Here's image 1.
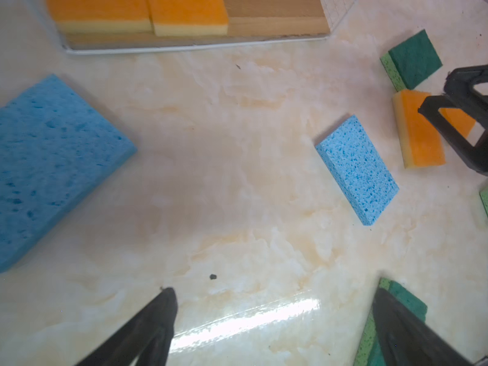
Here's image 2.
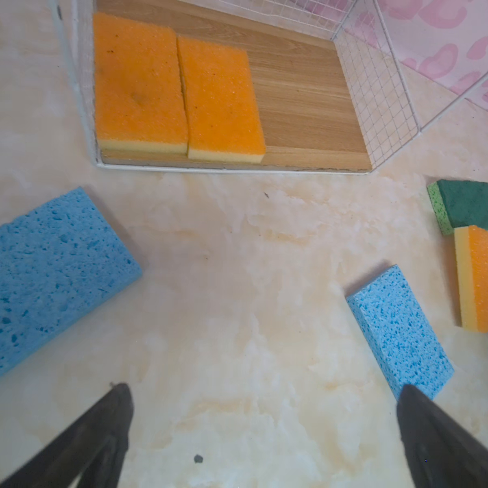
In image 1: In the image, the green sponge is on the right.
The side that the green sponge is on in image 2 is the right.
